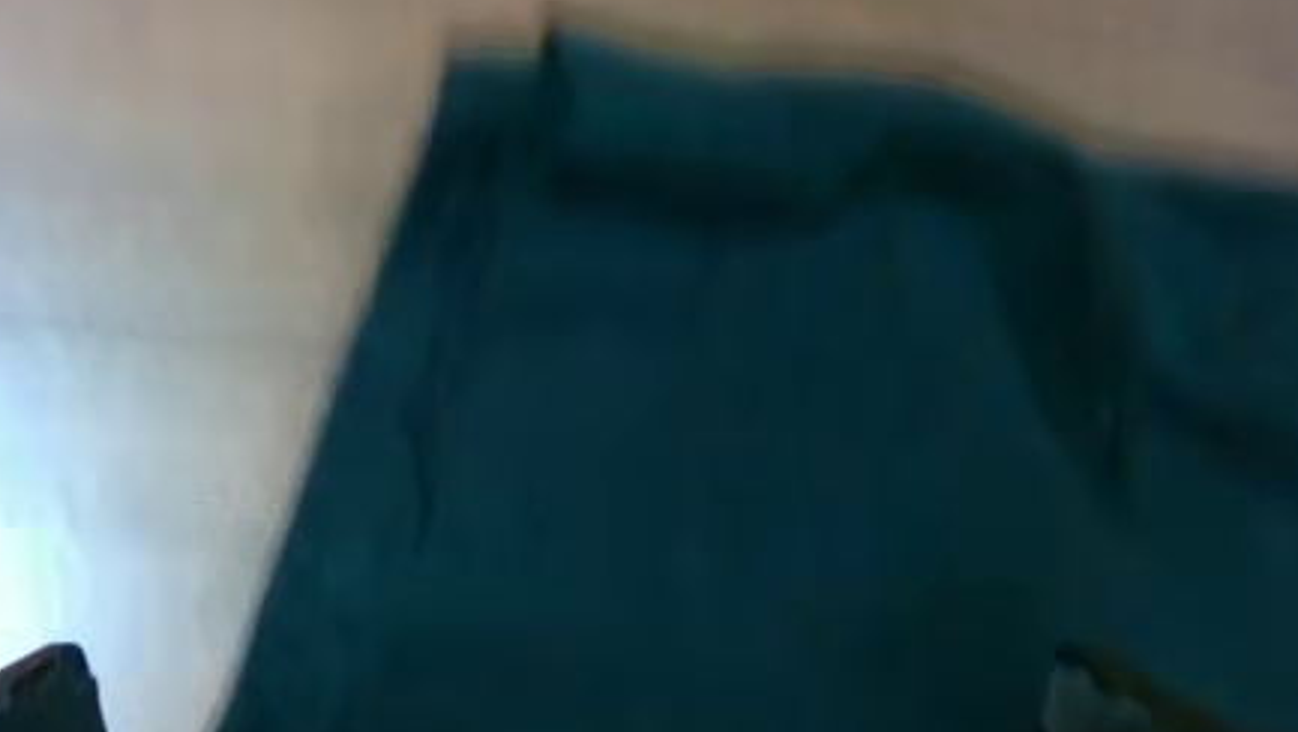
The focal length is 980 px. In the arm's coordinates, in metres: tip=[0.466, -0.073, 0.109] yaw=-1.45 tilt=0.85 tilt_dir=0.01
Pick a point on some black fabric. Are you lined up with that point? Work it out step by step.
Black fabric: at (852, 397)
Going straight down, the gripper lands at: (499, 723)
Offset right in the picture: about 0.086 m
Offset up in the picture: about 0.077 m
Picture right, in the arm's axes = (cos(yaw), sin(yaw)) = (cos(-1.45), sin(-1.45)) = (0.121, -0.993)
Picture up, in the arm's axes = (-sin(yaw), cos(yaw)) = (0.993, 0.121)
Move = offset right * picture right + offset up * picture up = 0.086 * (0.121, -0.993) + 0.077 * (0.993, 0.121) = (0.087, -0.076) m
Target = tip + move = (0.466, -0.073) + (0.087, -0.076) = (0.553, -0.149) m
Length of the move = sqrt(0.087^2 + (-0.076)^2) = 0.116 m
Lined up (within 0.02 m)? 0.116 >= 0.02, so no
